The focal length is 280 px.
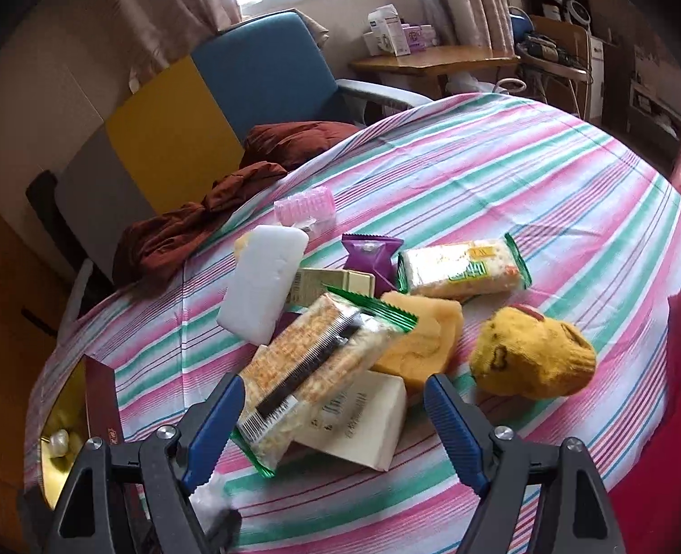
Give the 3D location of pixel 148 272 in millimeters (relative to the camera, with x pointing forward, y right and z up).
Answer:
(321, -268, 12)

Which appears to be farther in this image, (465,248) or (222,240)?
(222,240)

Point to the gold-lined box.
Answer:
[65, 417]

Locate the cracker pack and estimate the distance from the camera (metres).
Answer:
[313, 359], 0.132 metres

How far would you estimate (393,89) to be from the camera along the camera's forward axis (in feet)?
1.961

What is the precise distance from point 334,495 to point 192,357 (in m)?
0.196

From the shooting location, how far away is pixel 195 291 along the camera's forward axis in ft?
1.022

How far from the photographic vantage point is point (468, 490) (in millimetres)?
117

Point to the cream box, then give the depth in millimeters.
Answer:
[363, 422], 124 millimeters

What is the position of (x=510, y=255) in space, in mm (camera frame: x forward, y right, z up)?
(192, 137, 20)

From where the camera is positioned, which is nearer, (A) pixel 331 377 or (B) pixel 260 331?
(A) pixel 331 377

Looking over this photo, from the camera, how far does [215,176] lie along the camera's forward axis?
2.635ft

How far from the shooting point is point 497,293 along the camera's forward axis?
0.196m

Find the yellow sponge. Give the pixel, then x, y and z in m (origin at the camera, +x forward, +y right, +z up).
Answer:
(421, 345), at (0.160, 0.050, -0.041)

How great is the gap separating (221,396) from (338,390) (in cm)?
5.7

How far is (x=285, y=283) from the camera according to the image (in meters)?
0.209

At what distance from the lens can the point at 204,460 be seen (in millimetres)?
64

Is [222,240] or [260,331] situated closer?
[260,331]

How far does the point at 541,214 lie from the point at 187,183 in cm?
93.6

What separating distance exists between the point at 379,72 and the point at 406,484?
1.100 metres

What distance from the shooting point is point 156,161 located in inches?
27.68
